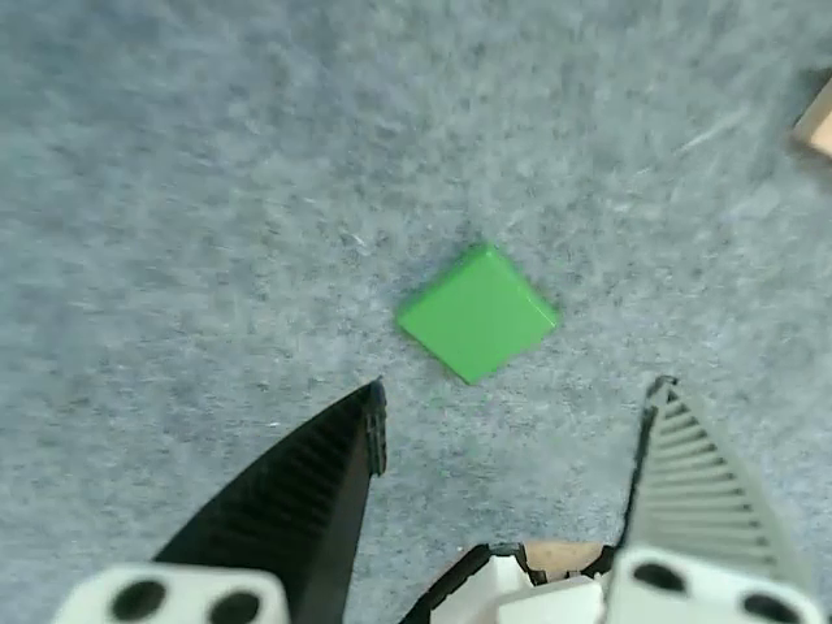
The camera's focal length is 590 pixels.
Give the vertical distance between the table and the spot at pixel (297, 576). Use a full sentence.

Measured up from the table, the spot at pixel (297, 576) is at 105 mm.

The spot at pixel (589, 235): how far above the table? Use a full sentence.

Relative to the table, the height of the spot at pixel (589, 235) is 0 mm.

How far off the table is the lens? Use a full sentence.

The camera is 156 mm above the table.

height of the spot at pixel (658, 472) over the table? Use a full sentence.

Relative to the table, the height of the spot at pixel (658, 472) is 91 mm.

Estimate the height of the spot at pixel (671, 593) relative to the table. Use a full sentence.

Measured up from the table, the spot at pixel (671, 593) is at 113 mm.

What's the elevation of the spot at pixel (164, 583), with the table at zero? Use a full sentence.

The spot at pixel (164, 583) is 110 mm above the table.

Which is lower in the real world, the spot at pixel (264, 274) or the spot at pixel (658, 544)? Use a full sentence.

Of the spot at pixel (264, 274) and the spot at pixel (658, 544), the spot at pixel (264, 274) is lower.

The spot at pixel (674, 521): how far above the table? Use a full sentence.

Measured up from the table, the spot at pixel (674, 521) is at 101 mm.

